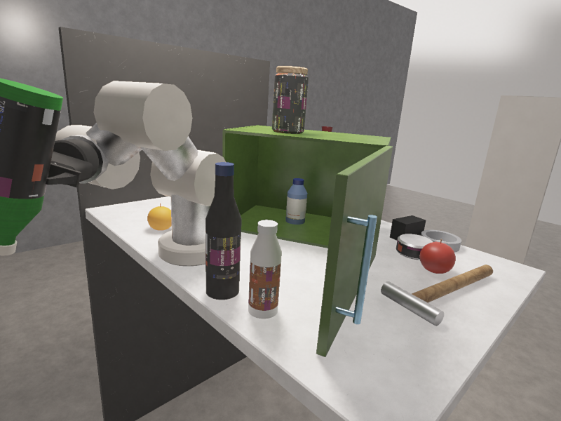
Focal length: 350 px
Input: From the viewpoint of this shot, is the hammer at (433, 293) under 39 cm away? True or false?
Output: false
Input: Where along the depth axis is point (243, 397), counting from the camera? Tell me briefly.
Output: Looking through the camera, point (243, 397) is about 146.4 cm away.
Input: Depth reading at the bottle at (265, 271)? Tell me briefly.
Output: Along the camera's viewing axis, the bottle at (265, 271) is 53.4 cm out.
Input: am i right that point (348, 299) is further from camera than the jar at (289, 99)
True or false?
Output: false
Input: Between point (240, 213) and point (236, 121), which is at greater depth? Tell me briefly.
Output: Measured from the camera, the farther of point (240, 213) and point (236, 121) is point (236, 121).
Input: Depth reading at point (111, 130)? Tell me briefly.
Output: In camera coordinates, point (111, 130) has a depth of 57.4 cm.
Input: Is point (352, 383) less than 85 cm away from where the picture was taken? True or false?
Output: true
